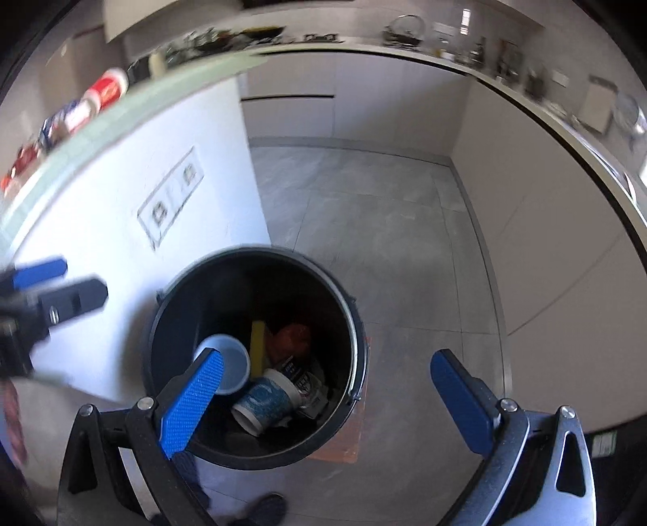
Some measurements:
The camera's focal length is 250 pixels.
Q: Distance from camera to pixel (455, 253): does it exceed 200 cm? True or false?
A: false
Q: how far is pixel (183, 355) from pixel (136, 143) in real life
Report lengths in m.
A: I'd say 0.310 m.
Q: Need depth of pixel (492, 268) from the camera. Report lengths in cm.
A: Maybe 97.9 cm.
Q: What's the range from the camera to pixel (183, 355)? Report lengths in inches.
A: Around 11.0 in.
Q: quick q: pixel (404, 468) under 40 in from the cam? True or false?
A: true
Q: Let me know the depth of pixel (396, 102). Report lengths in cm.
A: It's 123.9 cm away.
